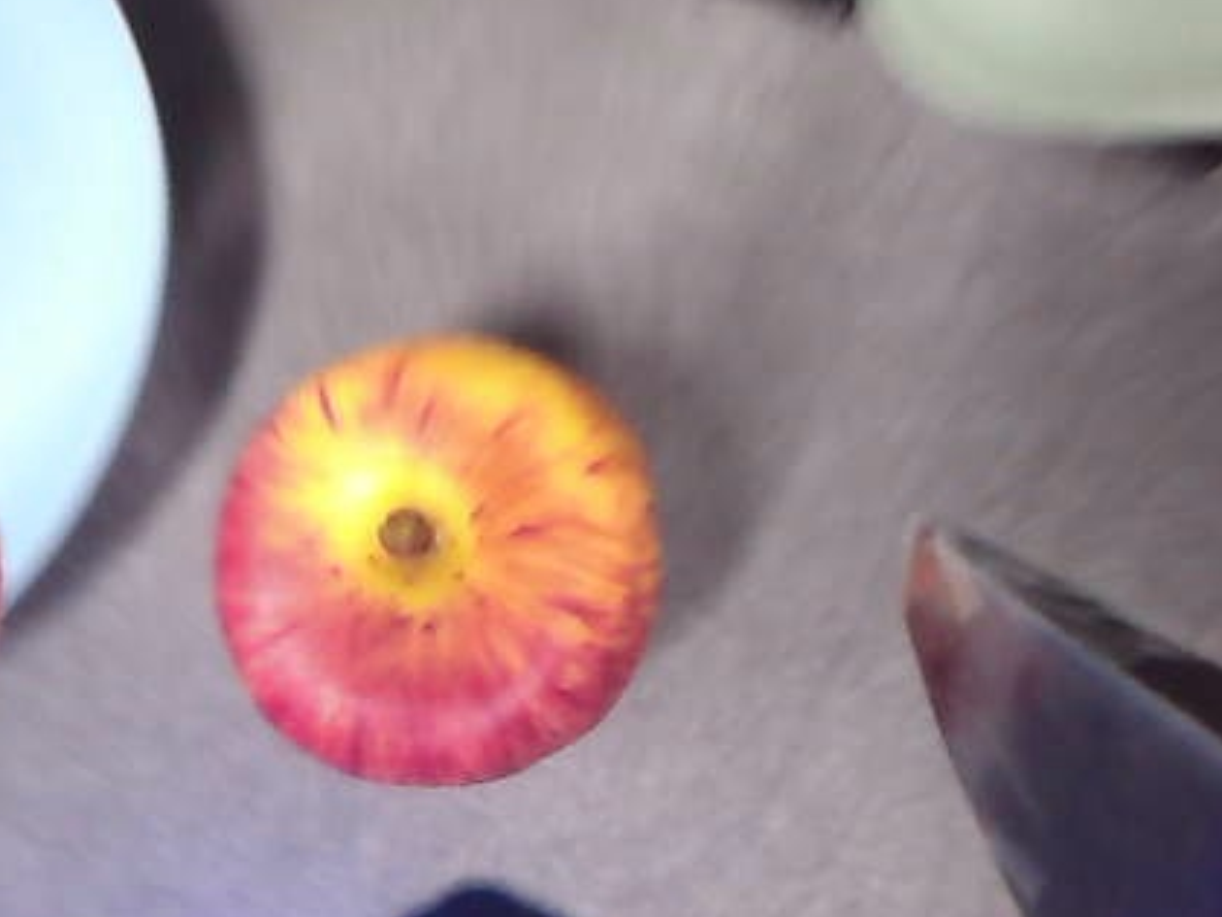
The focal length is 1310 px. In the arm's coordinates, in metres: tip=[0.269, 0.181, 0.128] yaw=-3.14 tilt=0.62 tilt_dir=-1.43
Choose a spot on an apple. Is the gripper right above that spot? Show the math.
Apple: pixel (440, 557)
Where the gripper would land: (491, 571)
Gap right in the image ≈ -0.008 m
Gap up in the image ≈ 0.001 m
Image right, in the arm's axes = (cos(yaw), sin(yaw)) = (cos(-3.14), sin(-3.14)) = (-1.000, -0.002)
Image up, in the arm's axes = (-sin(yaw), cos(yaw)) = (0.002, -1.000)
Move = gap right · image right + gap up · image up = -0.008 · (-1.000, -0.002) + 0.001 · (0.002, -1.000) = (0.008, -0.001) m
New position = tip + move = (0.269, 0.181) + (0.008, -0.001) = (0.277, 0.180) m
Distance to move = √(0.008² + (-0.001)²) = 0.008 m
Lined up (within 0.02 m)? 0.008 < 0.02, so yes
